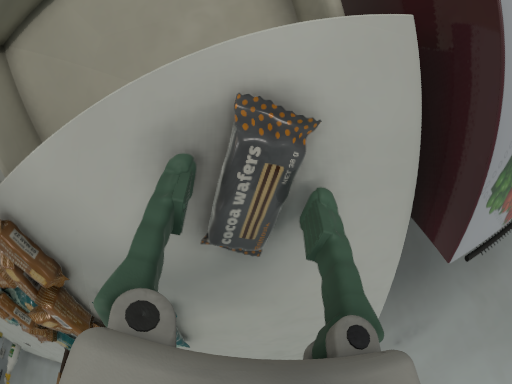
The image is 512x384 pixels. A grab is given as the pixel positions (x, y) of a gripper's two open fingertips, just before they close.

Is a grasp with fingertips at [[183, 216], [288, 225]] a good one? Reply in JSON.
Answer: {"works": true}

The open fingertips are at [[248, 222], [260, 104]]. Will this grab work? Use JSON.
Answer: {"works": false, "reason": "too_narrow"}

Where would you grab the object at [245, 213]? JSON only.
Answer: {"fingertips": [[203, 161], [296, 185]]}

